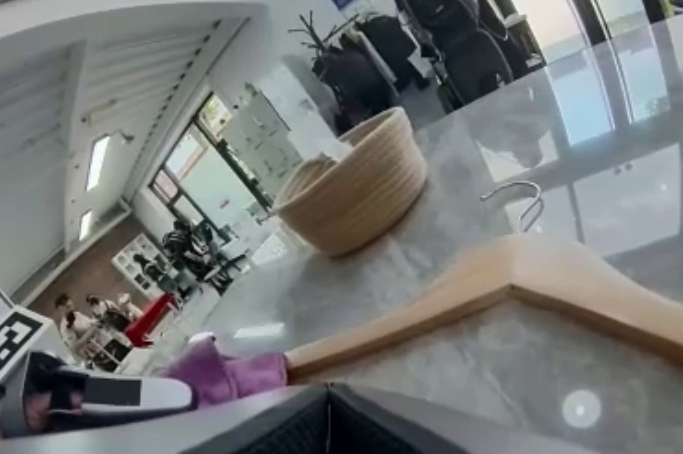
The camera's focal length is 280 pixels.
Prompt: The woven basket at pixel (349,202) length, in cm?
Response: 16.7 centimetres, roughly.

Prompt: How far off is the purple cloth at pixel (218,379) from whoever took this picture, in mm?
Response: It's about 183 millimetres away.

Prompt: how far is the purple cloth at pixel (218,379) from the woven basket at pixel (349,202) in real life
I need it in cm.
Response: Around 19.7 centimetres.

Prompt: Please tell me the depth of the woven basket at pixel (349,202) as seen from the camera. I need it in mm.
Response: I'd say 277 millimetres.

